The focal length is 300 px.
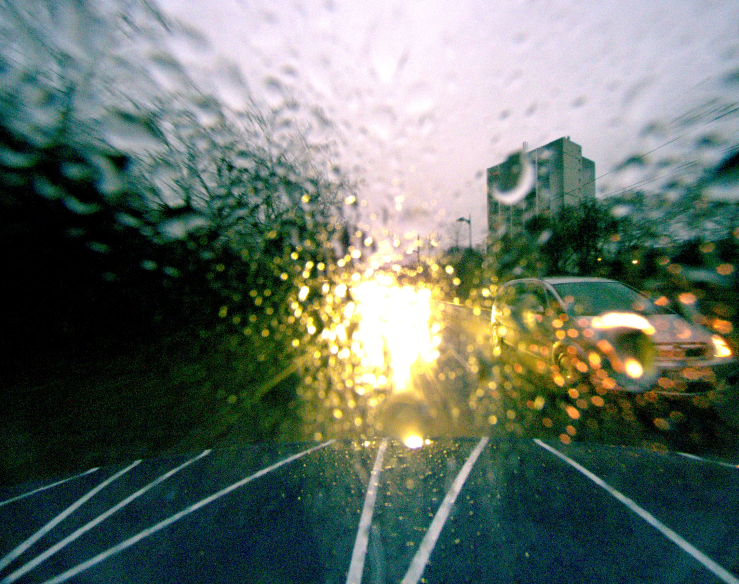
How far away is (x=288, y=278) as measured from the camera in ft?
88.9

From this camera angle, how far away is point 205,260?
12.6 meters

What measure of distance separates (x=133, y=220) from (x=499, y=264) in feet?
191

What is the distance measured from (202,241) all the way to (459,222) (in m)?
16.0

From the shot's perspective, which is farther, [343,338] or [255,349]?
[343,338]

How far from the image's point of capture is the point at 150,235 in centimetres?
987

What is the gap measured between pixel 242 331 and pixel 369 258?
4785 cm

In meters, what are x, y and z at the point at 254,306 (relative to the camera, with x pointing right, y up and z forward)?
(-4.98, -0.61, 13.30)

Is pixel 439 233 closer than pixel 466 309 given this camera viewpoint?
No

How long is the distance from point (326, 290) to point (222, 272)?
18650 millimetres

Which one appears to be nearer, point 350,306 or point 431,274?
point 350,306

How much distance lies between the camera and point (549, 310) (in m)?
5.90

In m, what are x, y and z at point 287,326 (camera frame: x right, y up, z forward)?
(-3.09, -1.32, 11.49)

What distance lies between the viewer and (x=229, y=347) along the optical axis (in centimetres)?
759

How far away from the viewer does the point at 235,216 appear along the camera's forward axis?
12119 millimetres

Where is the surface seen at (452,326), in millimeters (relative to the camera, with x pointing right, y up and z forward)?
(3284, -1346, 11384)

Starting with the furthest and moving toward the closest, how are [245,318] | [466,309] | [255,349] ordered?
[466,309]
[245,318]
[255,349]

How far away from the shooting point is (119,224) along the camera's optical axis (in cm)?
822

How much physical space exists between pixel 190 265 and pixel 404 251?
44.9 m

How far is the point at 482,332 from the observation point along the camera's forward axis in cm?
738

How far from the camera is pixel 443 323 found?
12.2 meters

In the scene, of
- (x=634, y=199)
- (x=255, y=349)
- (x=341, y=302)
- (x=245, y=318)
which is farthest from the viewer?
(x=634, y=199)

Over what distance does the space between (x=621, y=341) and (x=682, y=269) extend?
37726 mm
